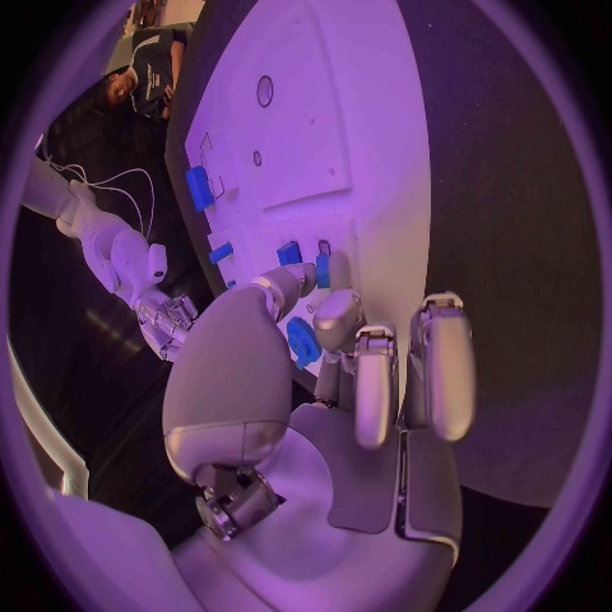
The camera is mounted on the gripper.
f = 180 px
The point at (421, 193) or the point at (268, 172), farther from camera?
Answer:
the point at (268, 172)
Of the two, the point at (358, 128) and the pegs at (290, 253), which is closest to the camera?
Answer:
the point at (358, 128)
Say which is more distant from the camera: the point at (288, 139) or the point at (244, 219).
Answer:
the point at (244, 219)
